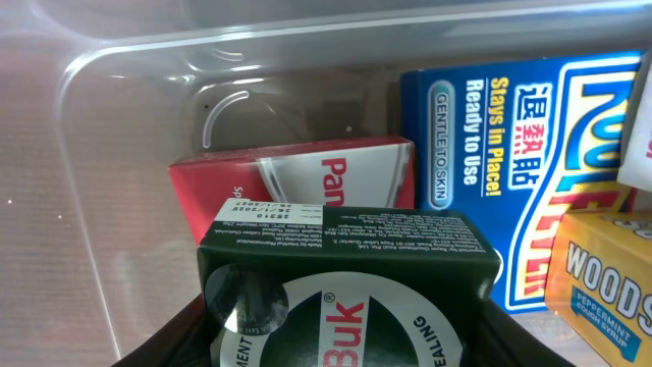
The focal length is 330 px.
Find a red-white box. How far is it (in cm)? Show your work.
Position in the image: (351, 172)
Edge pixels: (179, 201), (411, 164)
Apparent span = √((411 - 179)² + (201 - 164)²) = 235 px
Actual span ≈ 8.3 cm
Depth = focal length · actual span / apparent span = 330 · 8.3 / 235 = 11.7 cm
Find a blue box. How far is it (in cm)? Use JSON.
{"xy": [512, 123], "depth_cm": 11.4}
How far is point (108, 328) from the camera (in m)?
0.17
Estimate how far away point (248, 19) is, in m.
0.14
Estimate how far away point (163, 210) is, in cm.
15.5
